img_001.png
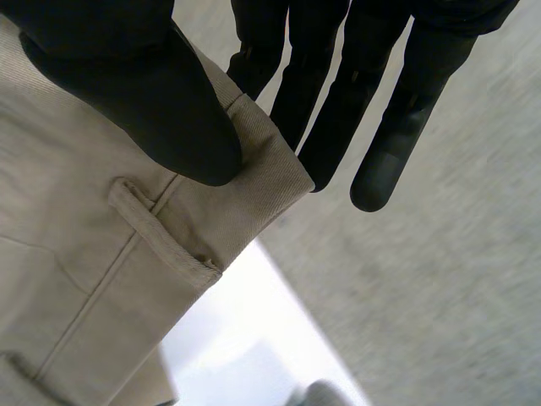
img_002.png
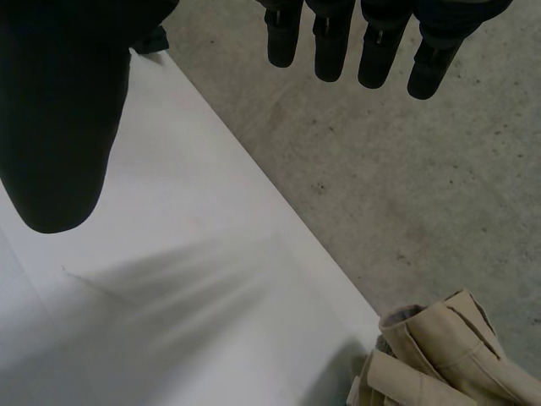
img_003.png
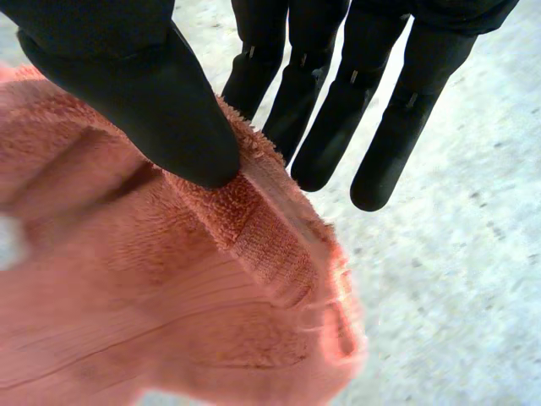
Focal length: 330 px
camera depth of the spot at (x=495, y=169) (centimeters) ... 65.5
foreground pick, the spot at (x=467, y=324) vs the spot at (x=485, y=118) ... spot at (x=467, y=324)
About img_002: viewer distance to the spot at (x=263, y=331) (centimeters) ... 33.5
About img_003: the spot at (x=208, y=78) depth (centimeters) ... 69.0
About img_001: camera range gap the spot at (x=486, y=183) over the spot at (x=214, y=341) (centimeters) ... 11.5
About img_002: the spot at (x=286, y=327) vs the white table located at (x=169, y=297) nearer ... white table located at (x=169, y=297)
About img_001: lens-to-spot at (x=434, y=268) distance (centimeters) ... 59.5
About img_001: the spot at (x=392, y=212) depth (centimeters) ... 61.6
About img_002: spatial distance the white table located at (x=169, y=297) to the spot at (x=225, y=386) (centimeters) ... 8.3
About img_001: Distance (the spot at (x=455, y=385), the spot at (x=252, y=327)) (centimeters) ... 39.5
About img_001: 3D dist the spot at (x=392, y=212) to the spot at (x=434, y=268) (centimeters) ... 12.3
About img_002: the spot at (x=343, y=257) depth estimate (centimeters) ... 67.4
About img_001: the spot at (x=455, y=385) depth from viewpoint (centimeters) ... 59.4
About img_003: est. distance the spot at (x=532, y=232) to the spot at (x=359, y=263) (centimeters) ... 34.1
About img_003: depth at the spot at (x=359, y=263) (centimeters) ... 59.1
